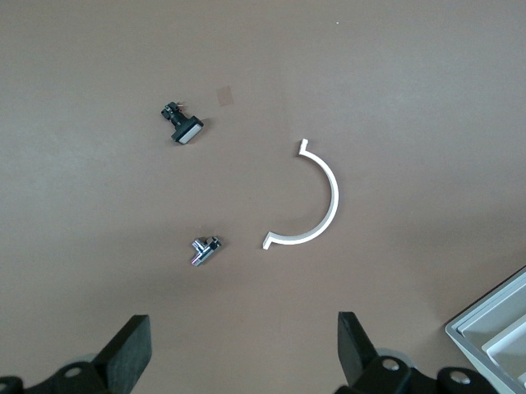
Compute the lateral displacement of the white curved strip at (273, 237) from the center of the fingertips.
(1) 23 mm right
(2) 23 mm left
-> 1
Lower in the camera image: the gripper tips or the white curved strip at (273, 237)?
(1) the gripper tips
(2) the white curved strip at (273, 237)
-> 1
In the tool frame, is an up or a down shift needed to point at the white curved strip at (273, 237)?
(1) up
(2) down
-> 2
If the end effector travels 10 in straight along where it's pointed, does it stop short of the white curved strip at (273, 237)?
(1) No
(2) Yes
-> 2
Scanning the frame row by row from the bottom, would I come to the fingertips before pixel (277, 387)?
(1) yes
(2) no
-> 2
